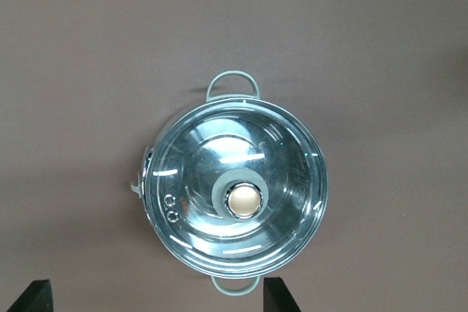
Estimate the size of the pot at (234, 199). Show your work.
True size ≈ 23.8 cm
Opposite edges: (170, 251), (299, 121)
Apparent size = sqrt((299 - 170)^2 + (251 - 121)^2) = 183 px
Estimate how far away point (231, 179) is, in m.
0.424
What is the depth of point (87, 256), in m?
0.605
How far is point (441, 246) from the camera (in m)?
0.611
